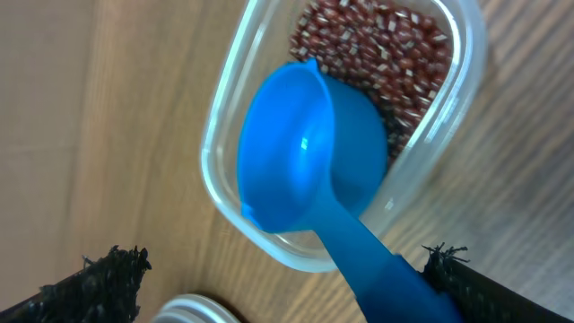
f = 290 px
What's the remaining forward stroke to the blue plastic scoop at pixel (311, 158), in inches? 4.0 in
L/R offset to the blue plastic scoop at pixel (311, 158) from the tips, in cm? 1.7 cm to the right
